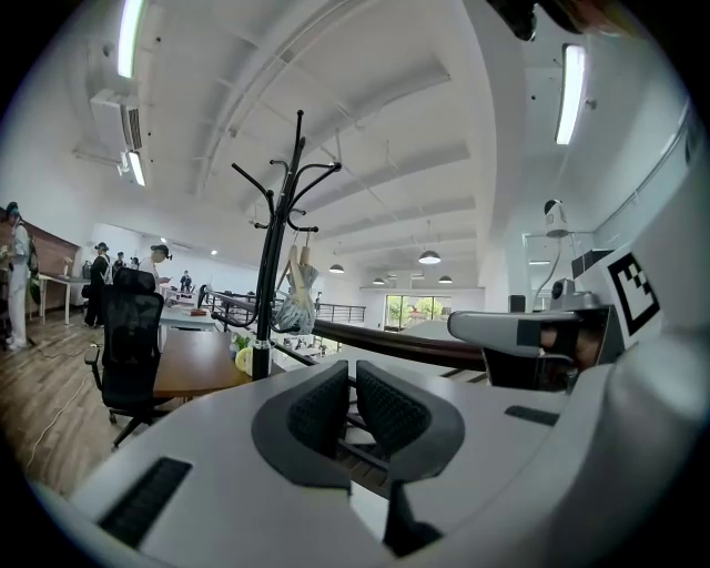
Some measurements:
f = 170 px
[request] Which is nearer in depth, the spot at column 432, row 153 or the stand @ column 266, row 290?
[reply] The stand @ column 266, row 290.
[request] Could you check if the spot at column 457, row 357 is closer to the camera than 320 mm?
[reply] Nope.
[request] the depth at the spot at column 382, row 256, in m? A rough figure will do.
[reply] 5.69 m.
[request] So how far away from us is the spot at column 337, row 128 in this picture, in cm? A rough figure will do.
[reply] 198 cm.
